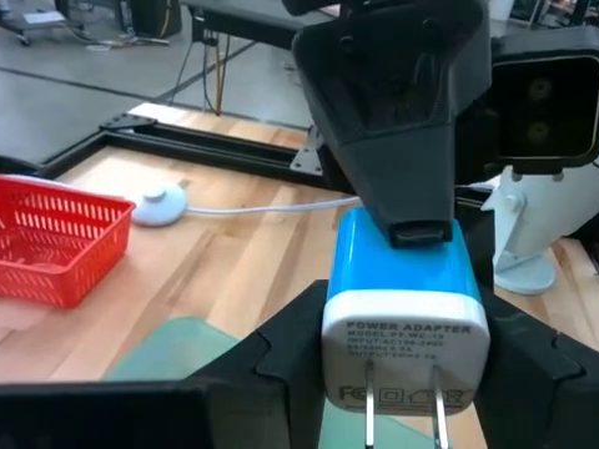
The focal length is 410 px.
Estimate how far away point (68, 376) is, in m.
0.308
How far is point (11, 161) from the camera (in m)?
0.472
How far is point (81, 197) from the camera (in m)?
0.406
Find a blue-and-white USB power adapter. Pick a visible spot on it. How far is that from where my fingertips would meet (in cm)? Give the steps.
Where the fingertips would meet: at (394, 298), depth ≈ 11.0 cm
Blue-and-white USB power adapter: at (404, 317), depth ≈ 7.1 cm
Ahead = object depth − fingertip depth = 7.1 − 11.0 = -3.9 cm
Right of the fingertips ≈ -0.2 cm
Down from the fingertips ≈ -0.3 cm
Total distance = √(ahead² + right² + down²) = √((-3.9)² + (-0.2)² + (-0.3)²) = 3.9 cm
